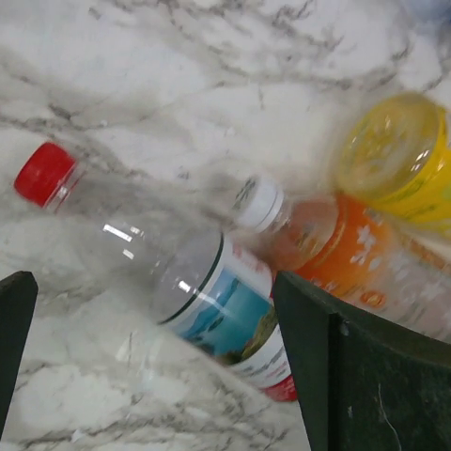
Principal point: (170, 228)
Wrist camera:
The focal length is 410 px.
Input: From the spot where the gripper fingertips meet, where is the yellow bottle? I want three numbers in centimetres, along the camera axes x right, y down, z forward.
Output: (13.9, -4.9, 6.2)
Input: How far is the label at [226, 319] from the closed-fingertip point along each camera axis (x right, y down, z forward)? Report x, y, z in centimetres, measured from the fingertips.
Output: (3.5, 2.8, 5.6)
